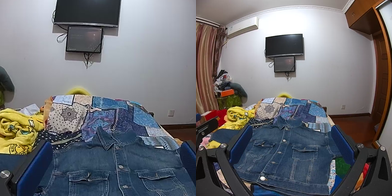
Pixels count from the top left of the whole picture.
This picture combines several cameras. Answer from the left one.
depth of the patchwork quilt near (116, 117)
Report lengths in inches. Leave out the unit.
35.0
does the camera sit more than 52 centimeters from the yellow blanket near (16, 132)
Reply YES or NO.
YES
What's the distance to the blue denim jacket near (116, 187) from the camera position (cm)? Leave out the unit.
38.9
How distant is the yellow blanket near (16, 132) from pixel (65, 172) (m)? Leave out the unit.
0.343
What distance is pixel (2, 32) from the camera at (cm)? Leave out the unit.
154.6
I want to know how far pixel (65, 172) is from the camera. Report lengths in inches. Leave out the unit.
18.7
